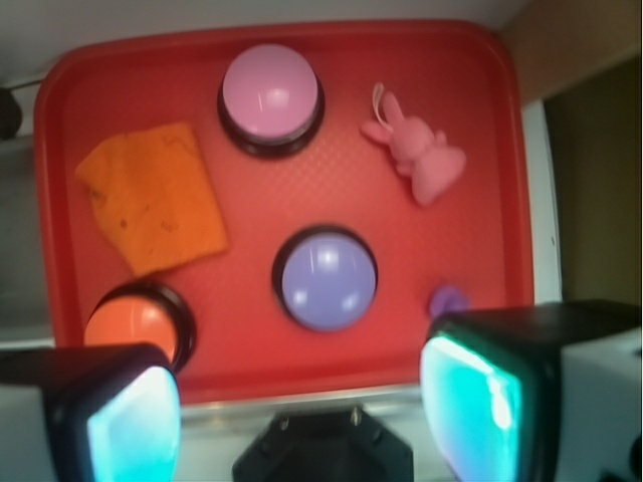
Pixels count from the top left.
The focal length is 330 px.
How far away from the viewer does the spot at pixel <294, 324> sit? ~278 millimeters
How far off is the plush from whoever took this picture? ~252 millimeters
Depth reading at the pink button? ~240 millimeters
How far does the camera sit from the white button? This photo doesn't show any white button.
